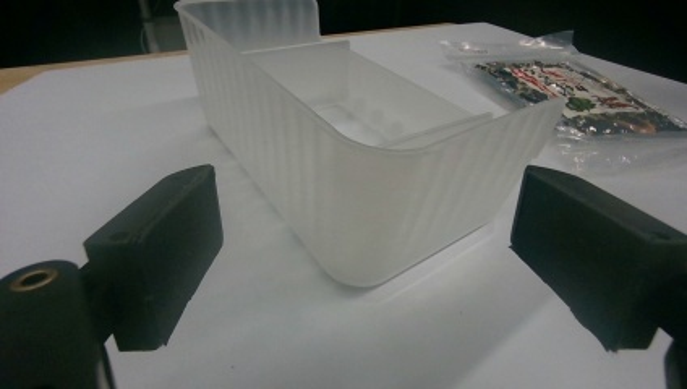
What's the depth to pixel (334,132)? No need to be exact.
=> 13 cm or so.
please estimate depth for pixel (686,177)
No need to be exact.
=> Around 30 cm.
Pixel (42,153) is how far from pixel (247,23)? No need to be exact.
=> I'd say 18 cm.
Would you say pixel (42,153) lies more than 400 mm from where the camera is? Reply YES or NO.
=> NO
